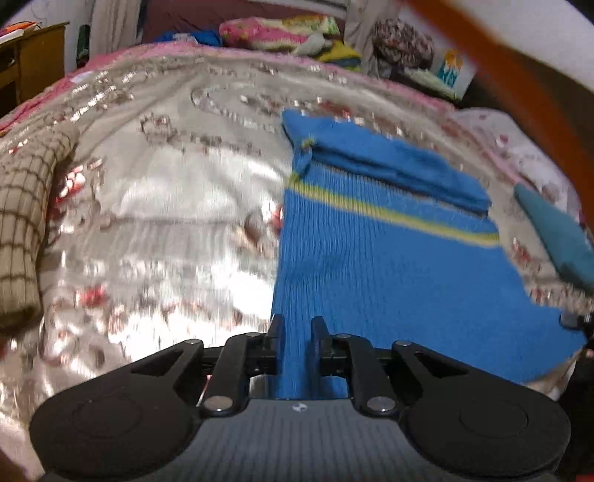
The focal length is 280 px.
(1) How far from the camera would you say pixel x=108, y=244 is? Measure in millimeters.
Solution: 187 mm, roughly.
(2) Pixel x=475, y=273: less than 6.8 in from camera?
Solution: No
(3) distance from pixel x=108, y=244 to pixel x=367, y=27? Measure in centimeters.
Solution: ~236.6 cm
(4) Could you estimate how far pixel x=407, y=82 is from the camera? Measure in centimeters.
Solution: That's 150.8 cm.
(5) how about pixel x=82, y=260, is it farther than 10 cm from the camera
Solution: Yes
